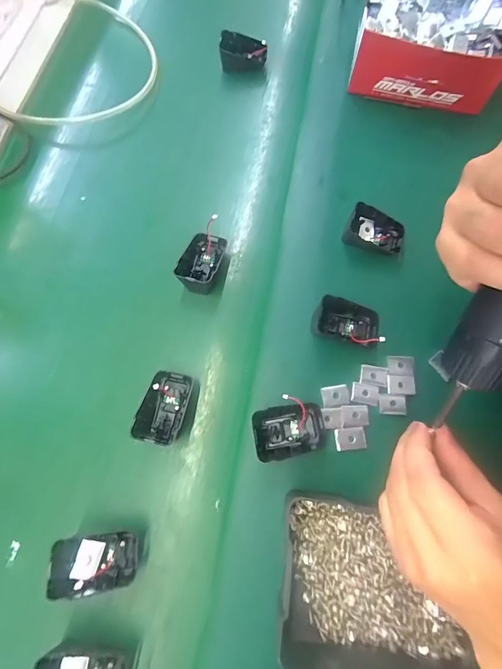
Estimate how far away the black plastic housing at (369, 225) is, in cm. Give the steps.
Edge pixels: (348, 221), (403, 241)
True size ≈ 6.8 cm
Size in the image = √((403 - 348)² + (241 - 221)²) = 59 px
Focal length ≈ 360 px
Distance from the camera = focal length × true size / size in the image = 360 × 6.8 / 59 = 41.5 cm
